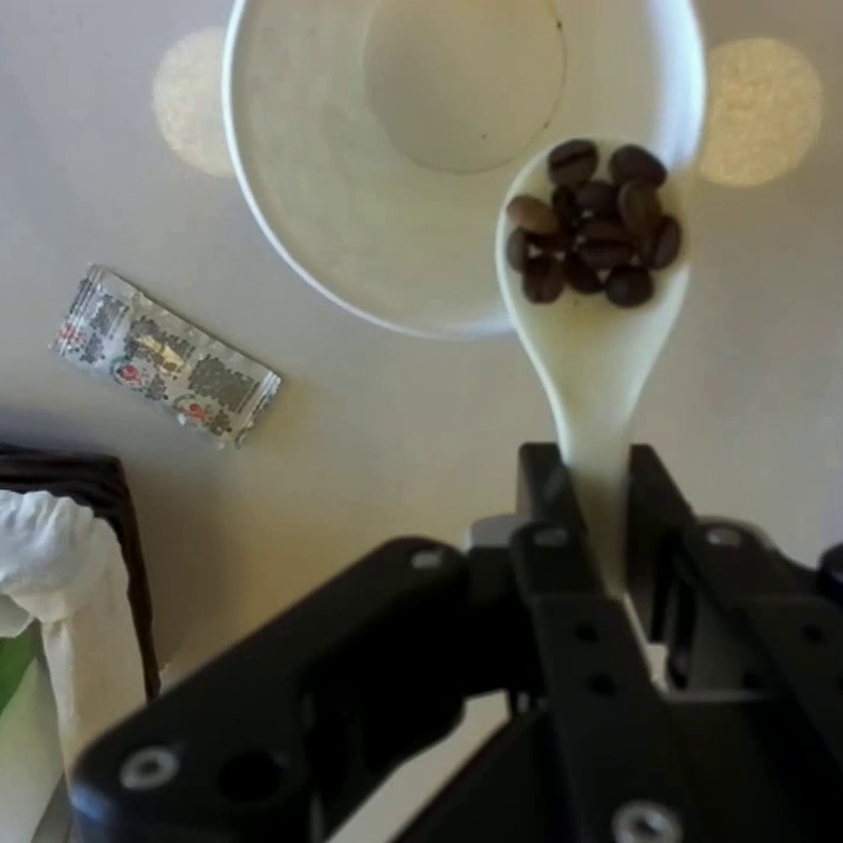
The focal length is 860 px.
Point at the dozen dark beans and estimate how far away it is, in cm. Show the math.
Location: (605, 239)
Opposite edges: (508, 219), (682, 229)
Span in the image = sqrt((682 - 508)**2 + (229 - 219)**2) = 174 px
Physical span ~ 3.2 cm
Distance from the camera = focal length * physical span / span in the image = 860 * 3.2 / 174 = 15.8 cm
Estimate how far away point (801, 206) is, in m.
0.276
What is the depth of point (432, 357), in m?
0.303
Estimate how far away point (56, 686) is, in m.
0.264
